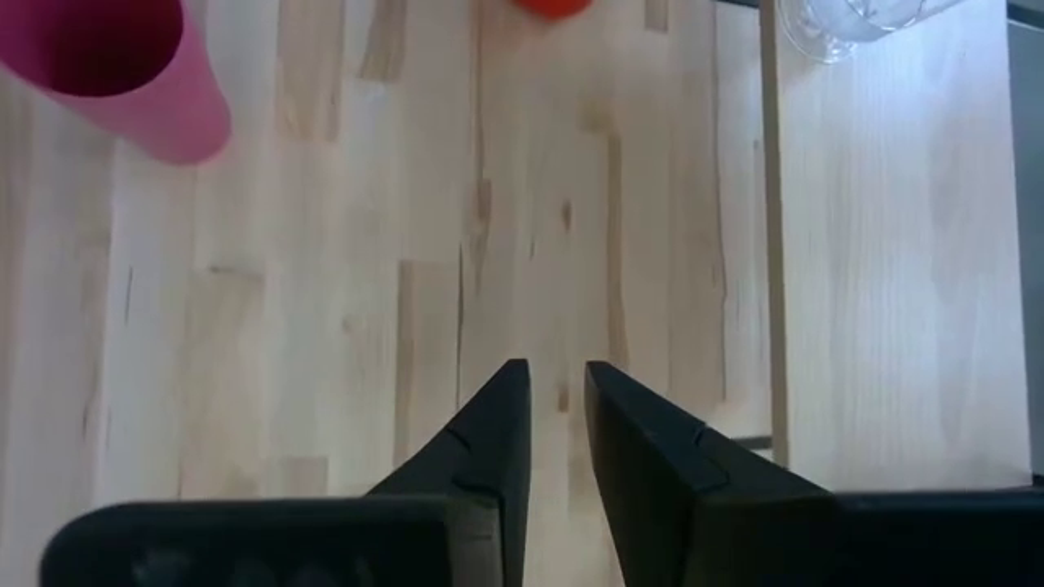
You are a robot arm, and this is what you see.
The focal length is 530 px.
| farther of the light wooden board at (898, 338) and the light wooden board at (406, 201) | the light wooden board at (406, 201) |
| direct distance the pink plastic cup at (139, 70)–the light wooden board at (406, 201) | 17.7 cm |
